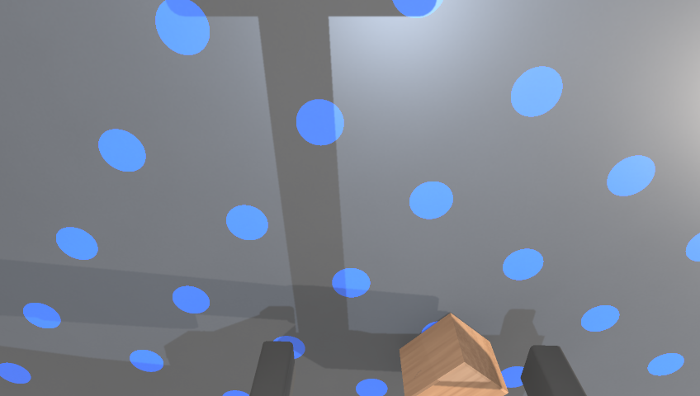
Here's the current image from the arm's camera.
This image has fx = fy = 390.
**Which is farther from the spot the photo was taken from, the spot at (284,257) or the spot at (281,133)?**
The spot at (284,257)

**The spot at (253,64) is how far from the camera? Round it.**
10 cm

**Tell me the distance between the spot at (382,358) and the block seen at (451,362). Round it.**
4 cm

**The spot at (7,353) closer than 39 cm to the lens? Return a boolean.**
True

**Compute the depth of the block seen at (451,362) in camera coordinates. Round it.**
13 cm

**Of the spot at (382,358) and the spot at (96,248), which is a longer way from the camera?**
The spot at (382,358)

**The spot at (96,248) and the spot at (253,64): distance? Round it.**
8 cm

